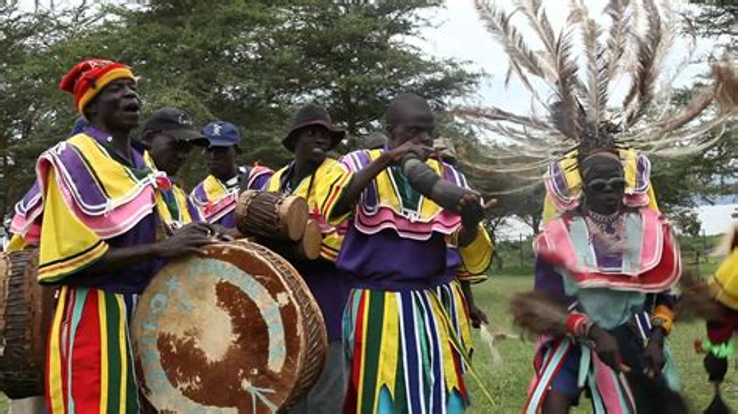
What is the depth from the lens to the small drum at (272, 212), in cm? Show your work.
Edges: (234, 209), (308, 221)
Actual span across the line of sight ≈ 39.4 cm
Span in the image = sqrt((308 - 234)^2 + (221 - 209)^2) = 75 px
Focal length ≈ 1050 px
Distance = focal length * actual span / span in the image = 1050 * 39.4 / 75 = 551.6 cm
